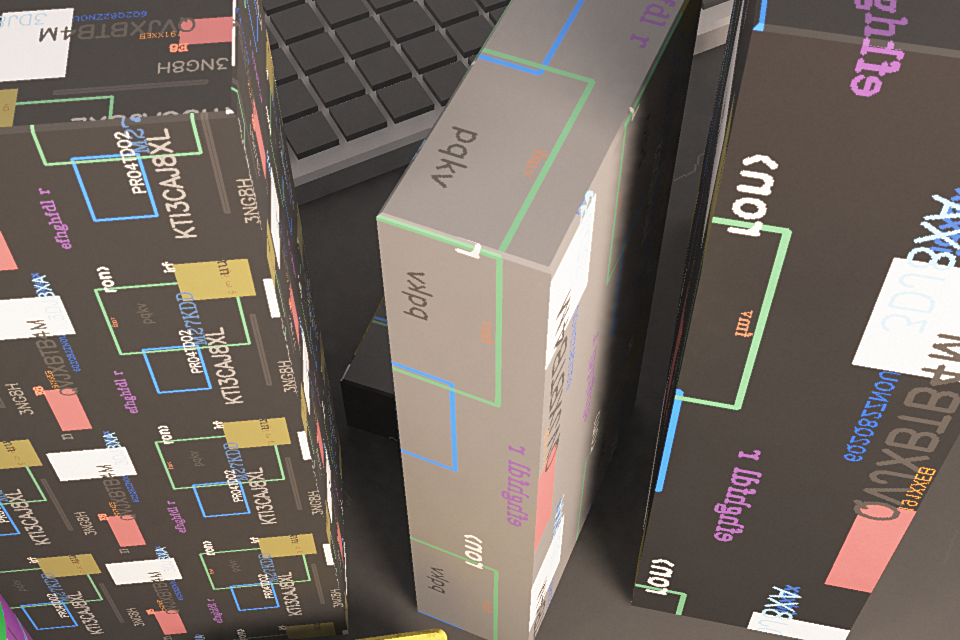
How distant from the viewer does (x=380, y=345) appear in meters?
0.404

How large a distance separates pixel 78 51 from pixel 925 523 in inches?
11.39

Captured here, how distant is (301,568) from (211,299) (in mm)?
116

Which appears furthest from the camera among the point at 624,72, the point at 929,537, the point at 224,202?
the point at 929,537

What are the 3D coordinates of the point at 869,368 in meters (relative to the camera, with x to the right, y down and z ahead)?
(0.079, 0.010, 0.268)

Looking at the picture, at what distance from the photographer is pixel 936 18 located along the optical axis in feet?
0.674

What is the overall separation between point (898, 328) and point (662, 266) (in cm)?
20.2

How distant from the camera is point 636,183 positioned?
0.285 meters

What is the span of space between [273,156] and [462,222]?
0.166 ft

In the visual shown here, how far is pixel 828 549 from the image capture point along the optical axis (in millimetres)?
330

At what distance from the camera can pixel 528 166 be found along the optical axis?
245 millimetres

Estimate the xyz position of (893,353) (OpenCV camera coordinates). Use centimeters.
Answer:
(8.3, 0.7, 26.2)

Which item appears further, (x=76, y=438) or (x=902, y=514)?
(x=902, y=514)

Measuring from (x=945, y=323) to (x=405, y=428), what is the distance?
0.386ft

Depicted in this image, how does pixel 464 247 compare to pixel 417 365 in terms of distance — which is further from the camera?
pixel 417 365

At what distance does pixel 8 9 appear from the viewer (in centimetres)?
22.3

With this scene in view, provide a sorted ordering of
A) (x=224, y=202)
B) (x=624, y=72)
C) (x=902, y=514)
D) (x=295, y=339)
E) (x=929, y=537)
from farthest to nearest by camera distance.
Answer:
(x=929, y=537)
(x=902, y=514)
(x=295, y=339)
(x=624, y=72)
(x=224, y=202)

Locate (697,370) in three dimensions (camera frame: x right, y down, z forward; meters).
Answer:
(0.047, 0.011, 0.281)

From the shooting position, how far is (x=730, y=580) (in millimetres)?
355

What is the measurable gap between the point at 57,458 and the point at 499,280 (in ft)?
0.369

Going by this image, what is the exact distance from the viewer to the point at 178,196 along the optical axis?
222 millimetres

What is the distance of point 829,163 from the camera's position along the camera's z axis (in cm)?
22.5

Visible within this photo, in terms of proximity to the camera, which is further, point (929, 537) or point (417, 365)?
point (929, 537)
